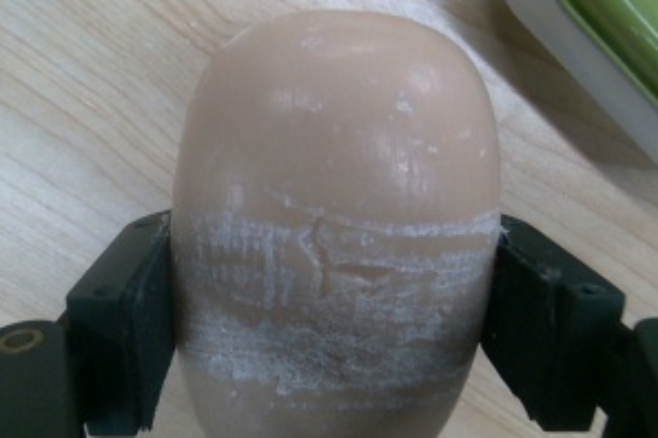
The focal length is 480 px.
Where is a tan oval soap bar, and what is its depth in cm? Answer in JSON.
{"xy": [333, 237], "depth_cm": 6.9}
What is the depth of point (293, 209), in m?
0.068
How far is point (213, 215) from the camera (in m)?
0.072
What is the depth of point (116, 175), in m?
0.126
